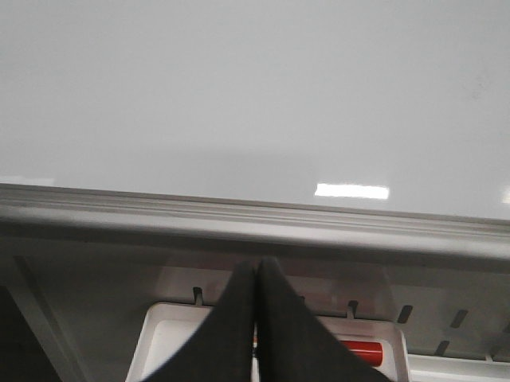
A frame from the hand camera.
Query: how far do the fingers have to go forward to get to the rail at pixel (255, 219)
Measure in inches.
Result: 3.2 inches
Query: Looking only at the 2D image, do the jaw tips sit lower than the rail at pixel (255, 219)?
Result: Yep
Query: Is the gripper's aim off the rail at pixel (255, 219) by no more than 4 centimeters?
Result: Yep
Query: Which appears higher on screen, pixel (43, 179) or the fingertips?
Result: Pixel (43, 179)
